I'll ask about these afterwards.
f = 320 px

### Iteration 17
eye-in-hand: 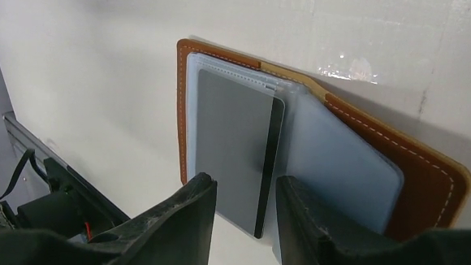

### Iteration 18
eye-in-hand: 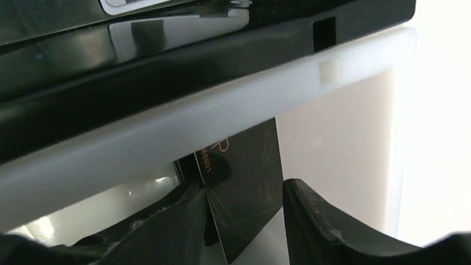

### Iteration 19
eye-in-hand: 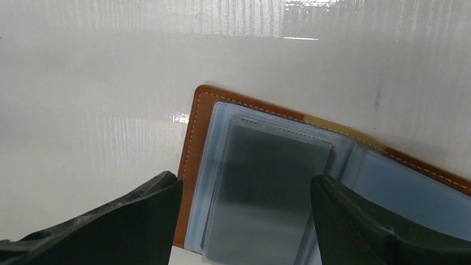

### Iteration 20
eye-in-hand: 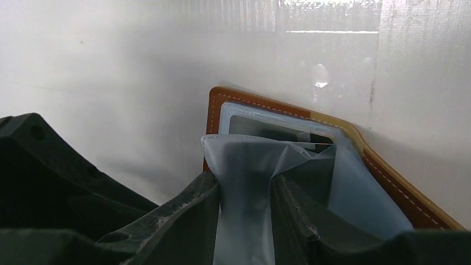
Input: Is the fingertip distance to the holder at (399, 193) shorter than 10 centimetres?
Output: Yes
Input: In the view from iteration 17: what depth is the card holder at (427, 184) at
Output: It's roughly 11.1 centimetres from the lens.
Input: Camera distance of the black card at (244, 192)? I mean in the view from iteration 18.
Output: Maybe 15.9 centimetres.
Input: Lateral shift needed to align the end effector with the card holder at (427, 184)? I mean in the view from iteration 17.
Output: For the card holder at (427, 184): 6.5 centimetres right.
